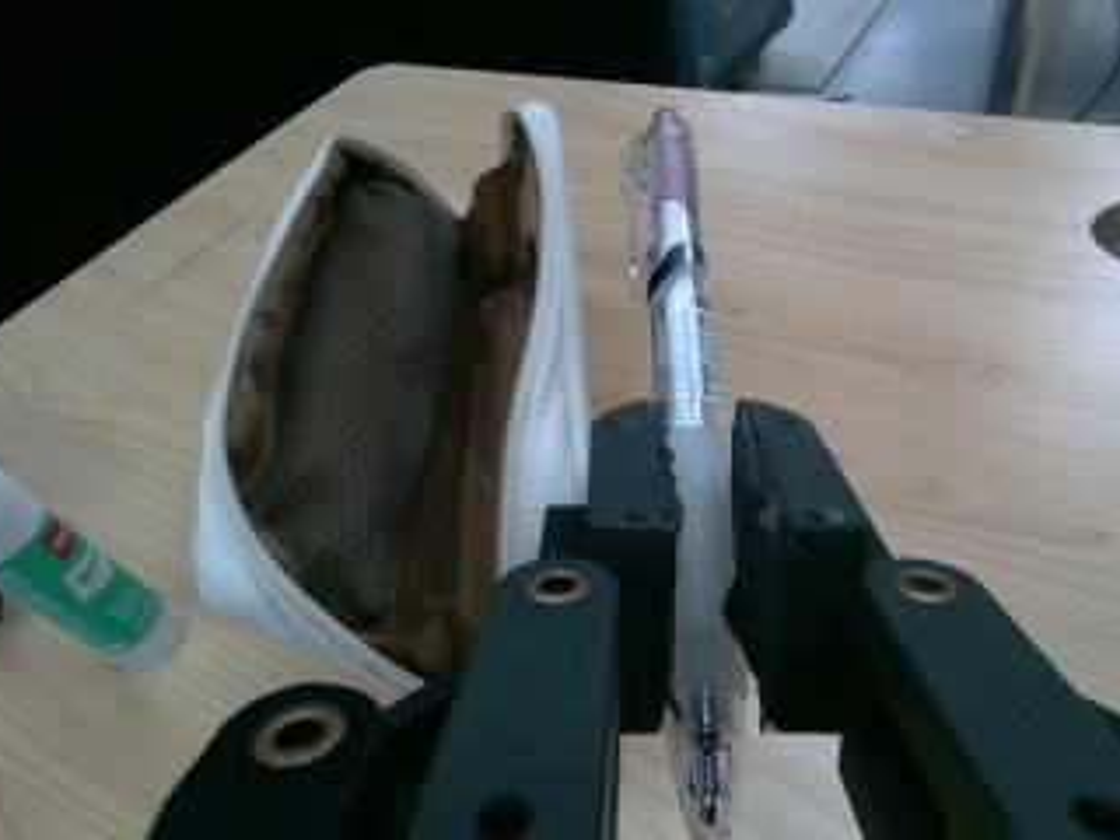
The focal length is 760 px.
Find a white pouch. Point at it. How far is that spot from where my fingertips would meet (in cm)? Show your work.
Where the fingertips would meet: pixel (691, 478), depth ≈ 11.2 cm
White pouch: pixel (393, 428), depth ≈ 22.2 cm
Ahead = object depth - fingertip depth = 22.2 - 11.2 = 11.0 cm
Right of the fingertips ≈ -7.8 cm
Down from the fingertips ≈ -0.6 cm
Distance = √(ahead² + right² + down²) = √(11.0² + (-7.8)² + (-0.6)²) = 13.5 cm
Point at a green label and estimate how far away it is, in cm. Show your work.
Pixel: (64, 579)
Edges: (54, 622), (97, 550)
Size in pixels = √((97 - 54)² + (622 - 550)²) = 84 px
Physical size ≈ 2.4 cm
Distance from the camera = focal length × physical size / size in pixels = 760 × 2.4 / 84 = 21.7 cm
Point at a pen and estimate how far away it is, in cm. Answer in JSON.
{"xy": [701, 719], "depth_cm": 9.0}
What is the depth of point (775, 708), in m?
0.080
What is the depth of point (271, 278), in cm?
21.3
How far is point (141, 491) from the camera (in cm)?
32.4
